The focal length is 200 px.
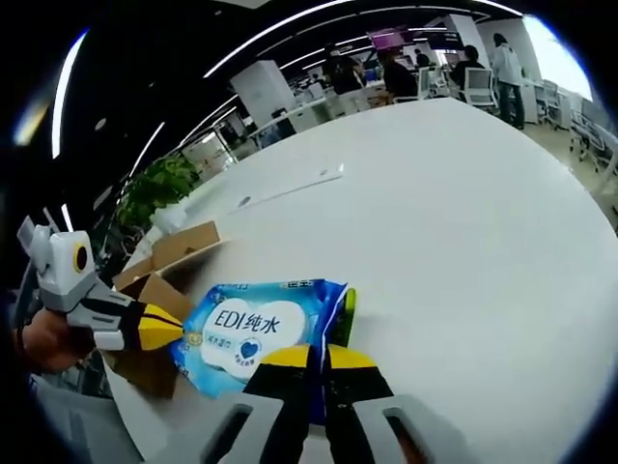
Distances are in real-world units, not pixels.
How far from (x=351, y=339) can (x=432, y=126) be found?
490 mm

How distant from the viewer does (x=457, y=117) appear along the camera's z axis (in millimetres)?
358

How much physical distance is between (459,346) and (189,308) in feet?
1.056

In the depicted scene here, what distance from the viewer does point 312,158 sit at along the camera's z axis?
489 mm

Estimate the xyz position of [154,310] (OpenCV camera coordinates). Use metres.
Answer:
(-0.163, 0.061, 0.149)

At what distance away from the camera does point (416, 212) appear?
21.1cm

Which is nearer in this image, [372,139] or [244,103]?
[372,139]

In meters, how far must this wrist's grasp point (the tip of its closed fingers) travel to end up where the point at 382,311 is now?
0.049

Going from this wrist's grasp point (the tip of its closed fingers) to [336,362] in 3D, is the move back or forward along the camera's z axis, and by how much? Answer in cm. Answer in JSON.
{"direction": "back", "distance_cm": 4.4}

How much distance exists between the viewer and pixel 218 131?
4.743 meters

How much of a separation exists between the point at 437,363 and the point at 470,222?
143 millimetres

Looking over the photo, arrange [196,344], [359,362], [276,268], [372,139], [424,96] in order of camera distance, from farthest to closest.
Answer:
1. [424,96]
2. [372,139]
3. [276,268]
4. [196,344]
5. [359,362]

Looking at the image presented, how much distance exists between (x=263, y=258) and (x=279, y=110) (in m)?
5.457

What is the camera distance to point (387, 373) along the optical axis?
11.8 centimetres

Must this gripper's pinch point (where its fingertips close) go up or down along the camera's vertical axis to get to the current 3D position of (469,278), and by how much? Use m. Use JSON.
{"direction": "up", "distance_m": 0.031}

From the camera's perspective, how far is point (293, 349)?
101 mm

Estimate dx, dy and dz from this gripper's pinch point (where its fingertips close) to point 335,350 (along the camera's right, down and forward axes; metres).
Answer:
(-0.002, -0.002, -0.029)

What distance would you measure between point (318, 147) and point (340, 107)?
2.457 m

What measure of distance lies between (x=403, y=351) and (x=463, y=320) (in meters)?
0.052

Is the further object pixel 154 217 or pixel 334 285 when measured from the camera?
pixel 154 217

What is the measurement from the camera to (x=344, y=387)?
2.57 inches

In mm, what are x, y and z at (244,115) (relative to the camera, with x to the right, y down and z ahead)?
(-2037, -3759, 4573)

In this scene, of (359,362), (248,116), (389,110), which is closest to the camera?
(359,362)

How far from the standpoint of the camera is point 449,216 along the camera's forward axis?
0.185m

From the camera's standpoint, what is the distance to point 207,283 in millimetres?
298

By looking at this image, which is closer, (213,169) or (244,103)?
(244,103)

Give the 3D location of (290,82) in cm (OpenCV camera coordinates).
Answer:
(-77.9, -476.3, 436.0)
